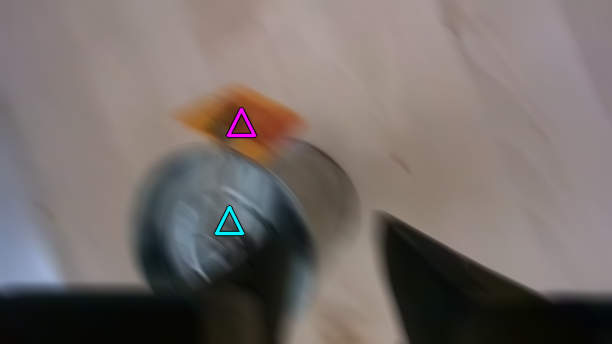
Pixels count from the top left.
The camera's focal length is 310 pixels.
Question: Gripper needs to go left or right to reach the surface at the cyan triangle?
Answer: left

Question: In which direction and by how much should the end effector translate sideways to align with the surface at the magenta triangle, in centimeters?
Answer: 3.6 centimeters to the left

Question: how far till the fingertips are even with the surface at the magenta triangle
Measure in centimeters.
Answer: approximately 2.2 centimeters

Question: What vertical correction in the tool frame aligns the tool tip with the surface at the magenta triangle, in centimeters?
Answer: 3.4 centimeters up

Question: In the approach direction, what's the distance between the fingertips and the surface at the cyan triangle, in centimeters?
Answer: approximately 0.9 centimeters

